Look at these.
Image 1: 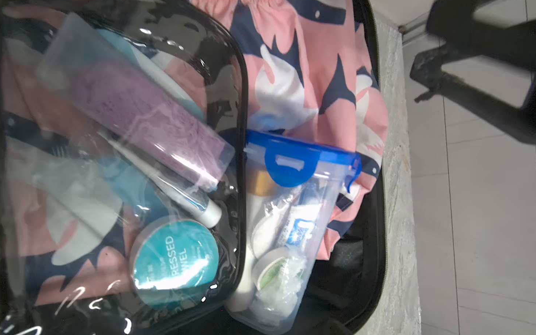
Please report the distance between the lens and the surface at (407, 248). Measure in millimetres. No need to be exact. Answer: Around 554mm.
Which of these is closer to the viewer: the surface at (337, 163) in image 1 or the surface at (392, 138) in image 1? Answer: Going with the surface at (337, 163) in image 1.
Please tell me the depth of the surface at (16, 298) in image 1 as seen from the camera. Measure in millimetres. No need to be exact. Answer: I'd estimate 93mm.
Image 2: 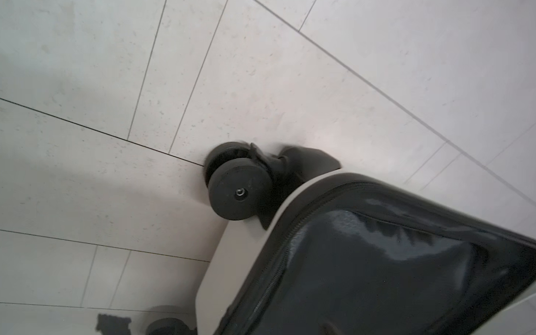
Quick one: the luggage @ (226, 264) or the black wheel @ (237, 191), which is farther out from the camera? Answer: The luggage is farther.
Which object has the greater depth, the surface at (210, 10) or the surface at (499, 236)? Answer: That's the surface at (499, 236).
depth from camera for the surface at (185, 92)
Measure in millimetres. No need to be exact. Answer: The depth is 203mm.
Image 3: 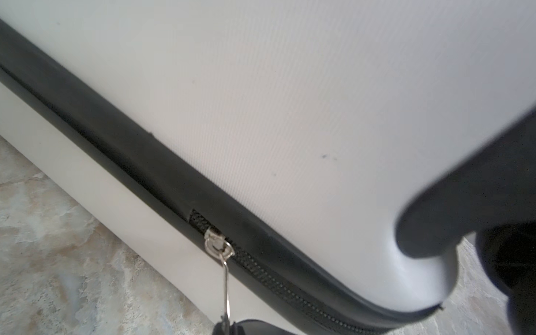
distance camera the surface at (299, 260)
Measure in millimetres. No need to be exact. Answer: 92mm from the camera.
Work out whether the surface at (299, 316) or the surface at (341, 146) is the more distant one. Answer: The farther one is the surface at (299, 316).
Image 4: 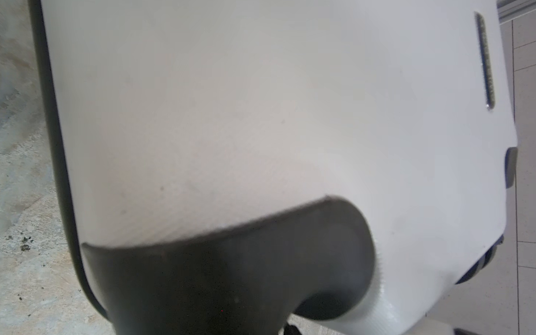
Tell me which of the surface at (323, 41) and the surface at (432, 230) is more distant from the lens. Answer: The more distant is the surface at (432, 230).
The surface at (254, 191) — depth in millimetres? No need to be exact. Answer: Its depth is about 56mm.
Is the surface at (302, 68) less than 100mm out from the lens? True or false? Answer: true
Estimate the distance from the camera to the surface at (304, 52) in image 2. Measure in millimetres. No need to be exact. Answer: I'd estimate 225mm.
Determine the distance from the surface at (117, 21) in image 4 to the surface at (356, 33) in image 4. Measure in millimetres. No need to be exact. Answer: I get 74mm.
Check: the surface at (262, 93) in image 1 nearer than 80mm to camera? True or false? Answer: false
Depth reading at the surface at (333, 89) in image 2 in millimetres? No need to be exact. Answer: It's roughly 252mm from the lens.
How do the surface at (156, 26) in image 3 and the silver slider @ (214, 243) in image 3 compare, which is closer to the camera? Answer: The surface at (156, 26) in image 3.
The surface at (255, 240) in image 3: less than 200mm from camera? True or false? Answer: true
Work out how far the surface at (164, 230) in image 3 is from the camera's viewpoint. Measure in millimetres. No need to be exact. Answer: Roughly 128mm from the viewpoint.
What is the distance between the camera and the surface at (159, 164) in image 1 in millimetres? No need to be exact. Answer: Looks like 146mm.
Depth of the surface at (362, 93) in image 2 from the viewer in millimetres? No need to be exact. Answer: Roughly 265mm.
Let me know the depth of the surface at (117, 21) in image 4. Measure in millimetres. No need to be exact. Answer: Roughly 55mm from the viewpoint.
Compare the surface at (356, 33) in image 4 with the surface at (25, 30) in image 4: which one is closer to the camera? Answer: The surface at (356, 33) in image 4 is the nearer one.
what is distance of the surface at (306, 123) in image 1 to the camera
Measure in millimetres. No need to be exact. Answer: About 237mm.
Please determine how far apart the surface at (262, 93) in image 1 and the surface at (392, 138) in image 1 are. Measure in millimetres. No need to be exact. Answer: Approximately 421mm.
